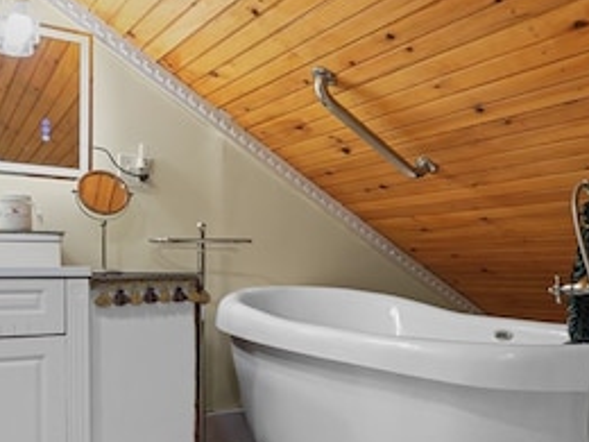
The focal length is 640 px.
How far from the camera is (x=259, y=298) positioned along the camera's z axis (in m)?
2.43

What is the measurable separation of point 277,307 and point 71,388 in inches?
39.7

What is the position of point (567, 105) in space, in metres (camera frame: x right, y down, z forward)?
(0.71, -0.30, 1.59)

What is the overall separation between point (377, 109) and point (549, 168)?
0.57 metres

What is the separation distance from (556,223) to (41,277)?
1.54m

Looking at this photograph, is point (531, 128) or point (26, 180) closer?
point (531, 128)

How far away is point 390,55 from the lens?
70.7 inches

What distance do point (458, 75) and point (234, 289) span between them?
1393mm

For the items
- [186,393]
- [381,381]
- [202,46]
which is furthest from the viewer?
[202,46]

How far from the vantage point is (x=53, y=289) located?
1632mm

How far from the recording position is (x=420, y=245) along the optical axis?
283 cm

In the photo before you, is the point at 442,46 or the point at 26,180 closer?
the point at 442,46

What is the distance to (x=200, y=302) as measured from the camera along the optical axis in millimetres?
1804

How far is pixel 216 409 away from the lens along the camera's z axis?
2613mm

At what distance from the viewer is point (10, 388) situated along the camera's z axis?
1.57 m

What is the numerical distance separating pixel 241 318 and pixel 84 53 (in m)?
1.23

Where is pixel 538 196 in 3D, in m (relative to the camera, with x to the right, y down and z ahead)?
(0.79, -0.08, 1.99)

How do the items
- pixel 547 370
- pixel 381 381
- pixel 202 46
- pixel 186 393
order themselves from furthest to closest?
1. pixel 202 46
2. pixel 186 393
3. pixel 381 381
4. pixel 547 370

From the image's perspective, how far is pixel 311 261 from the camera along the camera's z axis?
285 centimetres

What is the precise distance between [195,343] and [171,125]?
1.09 metres

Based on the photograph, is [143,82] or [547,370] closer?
[547,370]

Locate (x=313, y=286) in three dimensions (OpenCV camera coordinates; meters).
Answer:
(0.10, 0.29, 2.79)

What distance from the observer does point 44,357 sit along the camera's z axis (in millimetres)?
1609
